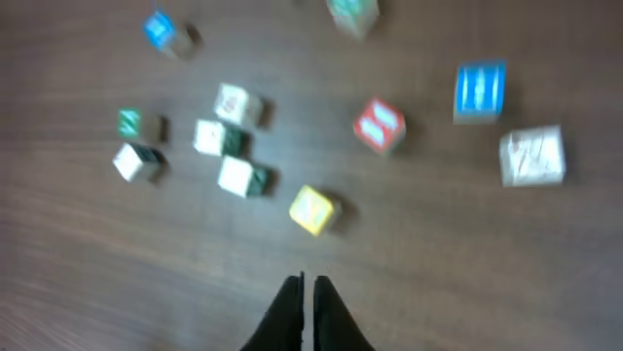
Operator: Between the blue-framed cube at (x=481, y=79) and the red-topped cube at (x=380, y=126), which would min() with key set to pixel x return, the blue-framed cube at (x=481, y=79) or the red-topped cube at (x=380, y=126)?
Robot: The red-topped cube.
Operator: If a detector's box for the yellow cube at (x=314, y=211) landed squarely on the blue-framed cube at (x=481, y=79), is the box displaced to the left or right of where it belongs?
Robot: Right.
